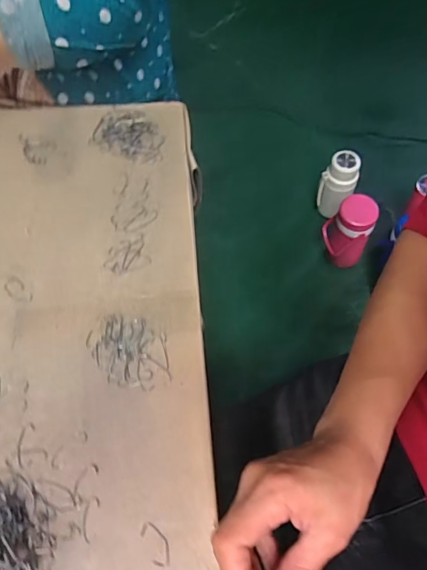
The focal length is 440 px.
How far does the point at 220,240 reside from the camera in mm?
1549

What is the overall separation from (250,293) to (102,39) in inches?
36.44

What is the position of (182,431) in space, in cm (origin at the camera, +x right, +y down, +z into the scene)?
(-2.8, 13.2, 37.8)

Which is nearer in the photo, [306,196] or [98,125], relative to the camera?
[98,125]

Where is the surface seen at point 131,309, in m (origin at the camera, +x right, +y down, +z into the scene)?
(-0.082, 0.028, 0.445)

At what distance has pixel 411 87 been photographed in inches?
76.84

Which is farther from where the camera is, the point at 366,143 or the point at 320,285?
the point at 366,143

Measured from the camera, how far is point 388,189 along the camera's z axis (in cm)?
152.9

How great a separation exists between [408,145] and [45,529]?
1665 mm

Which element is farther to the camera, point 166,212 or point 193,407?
point 166,212

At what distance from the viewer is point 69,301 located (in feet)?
1.479

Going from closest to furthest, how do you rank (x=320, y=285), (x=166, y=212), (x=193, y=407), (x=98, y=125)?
(x=193, y=407) → (x=166, y=212) → (x=98, y=125) → (x=320, y=285)

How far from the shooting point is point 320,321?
129.0 centimetres

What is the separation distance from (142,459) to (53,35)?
43.5 centimetres

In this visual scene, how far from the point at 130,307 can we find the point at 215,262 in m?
1.039

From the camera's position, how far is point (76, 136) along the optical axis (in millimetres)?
562

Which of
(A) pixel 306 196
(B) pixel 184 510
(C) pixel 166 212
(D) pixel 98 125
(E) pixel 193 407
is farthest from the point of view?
(A) pixel 306 196

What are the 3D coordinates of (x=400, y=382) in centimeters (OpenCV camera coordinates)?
(12.5, 6.6, 28.2)

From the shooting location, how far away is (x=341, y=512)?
0.737ft

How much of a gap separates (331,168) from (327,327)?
0.467 m

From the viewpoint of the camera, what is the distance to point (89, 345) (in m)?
0.422

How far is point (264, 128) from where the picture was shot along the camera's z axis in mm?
1778

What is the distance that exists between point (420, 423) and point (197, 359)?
20.3cm
